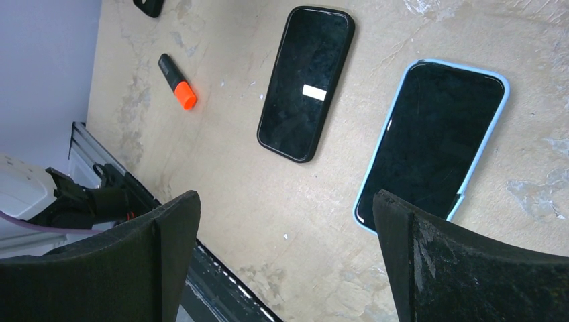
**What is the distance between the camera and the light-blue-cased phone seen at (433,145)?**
approximately 22.8 centimetres

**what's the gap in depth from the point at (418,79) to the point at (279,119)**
approximately 8.4 centimetres

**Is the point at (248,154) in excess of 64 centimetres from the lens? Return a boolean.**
false

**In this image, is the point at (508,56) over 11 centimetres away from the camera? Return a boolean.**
true

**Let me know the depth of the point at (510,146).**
approximately 20.9 centimetres

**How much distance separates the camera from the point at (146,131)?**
approximately 49.9 centimetres

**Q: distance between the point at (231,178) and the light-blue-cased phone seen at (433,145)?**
approximately 24.4 centimetres

